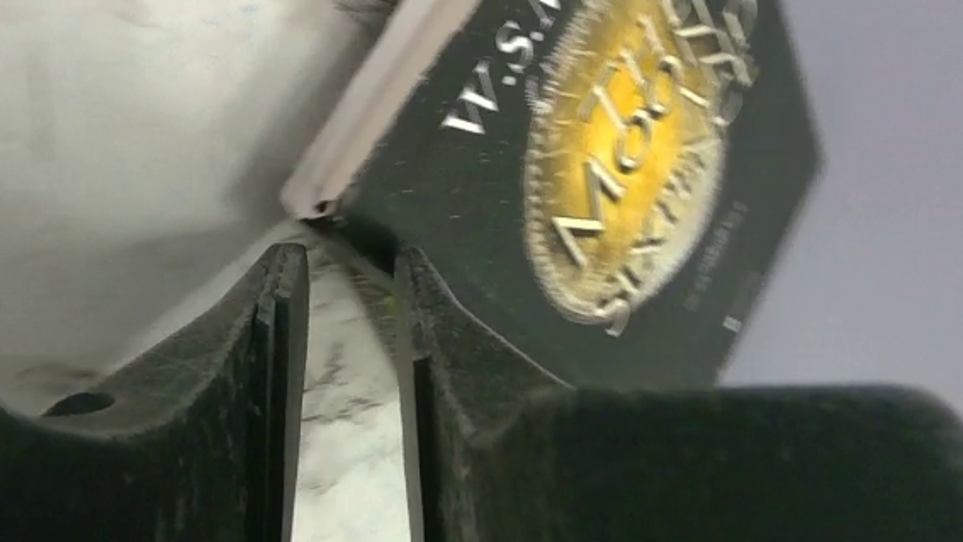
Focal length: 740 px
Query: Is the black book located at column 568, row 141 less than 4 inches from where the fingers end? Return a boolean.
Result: true
